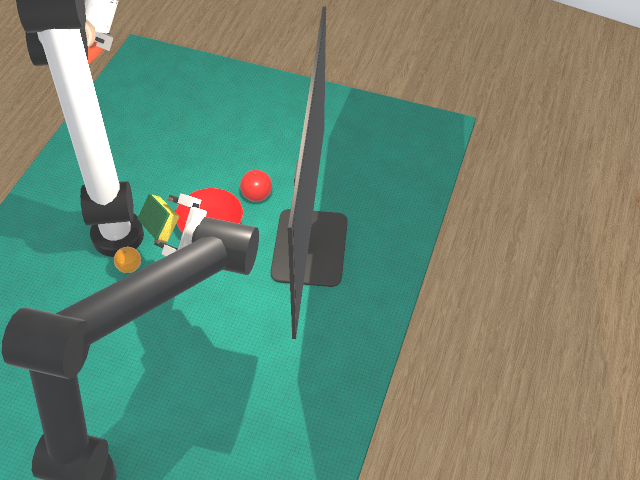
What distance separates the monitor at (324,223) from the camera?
The depth is 1.99 meters.
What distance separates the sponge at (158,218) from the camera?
The depth is 1.76 meters.
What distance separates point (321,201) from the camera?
The depth is 2.04 meters.
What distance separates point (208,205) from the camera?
The depth is 2.02 meters.
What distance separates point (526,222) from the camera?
The depth is 2.91 meters.
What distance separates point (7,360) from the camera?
The depth is 1.30 meters.
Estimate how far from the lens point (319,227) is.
That's 1.98 meters.
